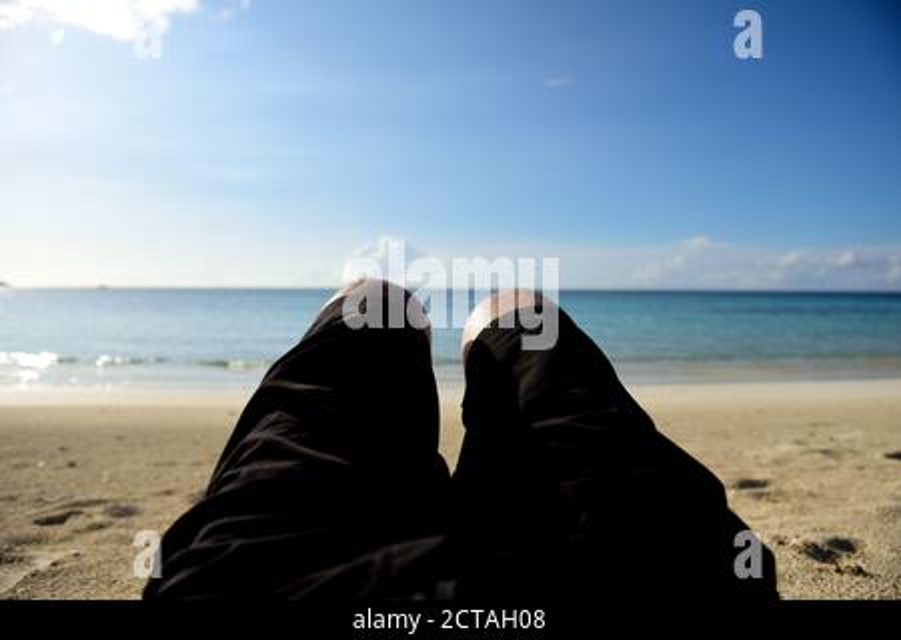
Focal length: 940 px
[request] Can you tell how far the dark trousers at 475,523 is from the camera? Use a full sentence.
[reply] From the viewpoint of this photo, the dark trousers at 475,523 is 30.1 inches away.
